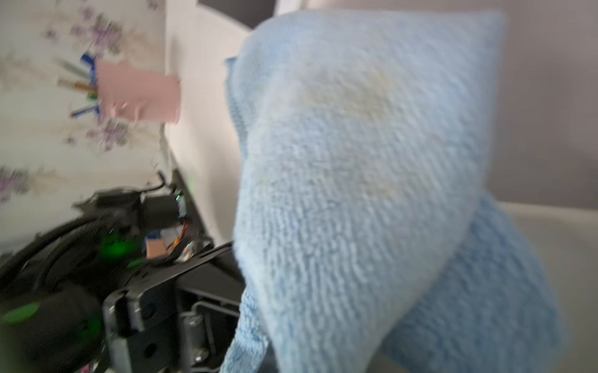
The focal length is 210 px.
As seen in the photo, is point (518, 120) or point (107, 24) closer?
point (518, 120)

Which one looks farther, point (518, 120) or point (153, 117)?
point (153, 117)

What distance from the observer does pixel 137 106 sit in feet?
1.189

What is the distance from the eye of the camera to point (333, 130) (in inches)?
2.19

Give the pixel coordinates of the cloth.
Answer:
[356,193]

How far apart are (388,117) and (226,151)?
229mm

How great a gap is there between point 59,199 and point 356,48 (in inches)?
31.66

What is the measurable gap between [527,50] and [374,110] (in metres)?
0.049

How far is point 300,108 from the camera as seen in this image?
0.200ft

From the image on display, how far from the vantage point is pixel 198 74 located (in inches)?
12.01

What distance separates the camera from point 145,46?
499 millimetres

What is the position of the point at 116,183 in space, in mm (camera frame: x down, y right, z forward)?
(-4, -526, 596)

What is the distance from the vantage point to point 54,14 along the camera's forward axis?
40.6 cm

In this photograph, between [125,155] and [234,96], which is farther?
[125,155]

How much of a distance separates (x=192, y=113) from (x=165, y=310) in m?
0.299

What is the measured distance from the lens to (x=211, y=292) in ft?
0.396

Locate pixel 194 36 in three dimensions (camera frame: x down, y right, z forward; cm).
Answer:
(-20.4, -15.5, 30.7)

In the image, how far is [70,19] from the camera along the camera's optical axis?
1.378 ft
